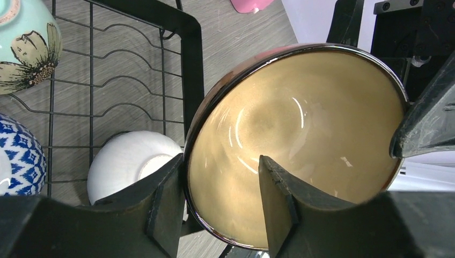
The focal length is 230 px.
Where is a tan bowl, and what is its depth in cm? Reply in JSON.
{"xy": [305, 107], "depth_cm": 15.2}
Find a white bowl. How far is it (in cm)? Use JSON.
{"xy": [133, 155], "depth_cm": 23.3}
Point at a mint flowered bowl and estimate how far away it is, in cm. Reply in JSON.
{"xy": [30, 37], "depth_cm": 19.8}
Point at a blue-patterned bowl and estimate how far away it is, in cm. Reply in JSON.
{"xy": [22, 158], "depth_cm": 18.7}
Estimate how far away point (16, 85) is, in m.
0.21
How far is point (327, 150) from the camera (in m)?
0.16
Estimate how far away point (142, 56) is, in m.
0.34
